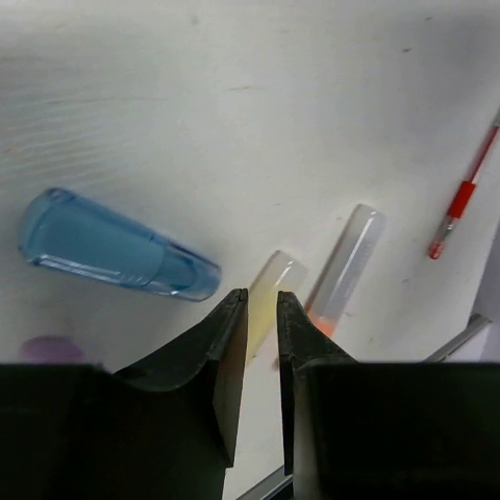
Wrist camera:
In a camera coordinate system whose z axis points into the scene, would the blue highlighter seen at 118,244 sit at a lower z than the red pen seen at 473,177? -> yes
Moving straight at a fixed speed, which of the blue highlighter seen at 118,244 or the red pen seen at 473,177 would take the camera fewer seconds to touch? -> the blue highlighter
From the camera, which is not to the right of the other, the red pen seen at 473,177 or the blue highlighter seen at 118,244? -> the blue highlighter
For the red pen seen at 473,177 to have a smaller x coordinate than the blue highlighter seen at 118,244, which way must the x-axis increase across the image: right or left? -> left
